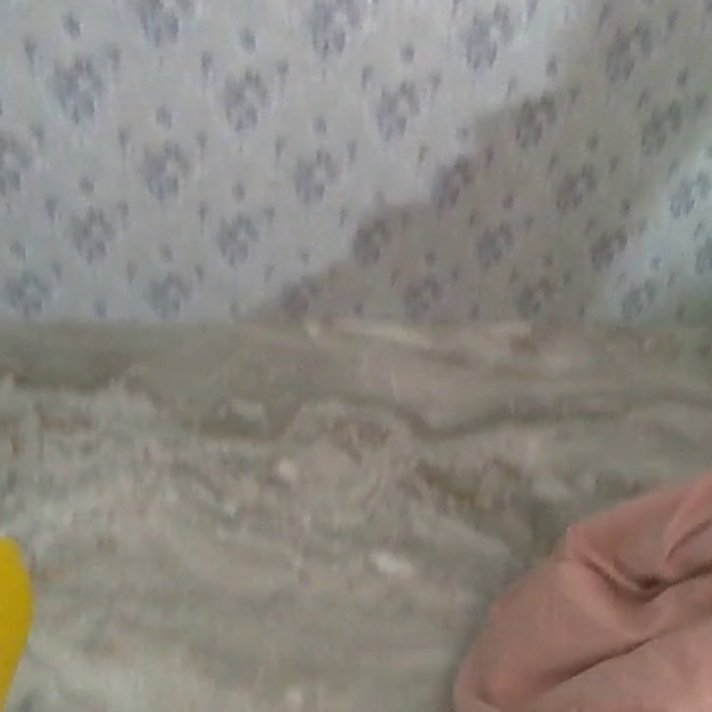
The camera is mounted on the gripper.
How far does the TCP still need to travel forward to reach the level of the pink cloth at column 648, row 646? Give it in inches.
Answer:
about 8.8 in
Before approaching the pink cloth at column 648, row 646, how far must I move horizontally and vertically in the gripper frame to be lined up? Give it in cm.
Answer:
right 13.0 cm, then down 28.0 cm
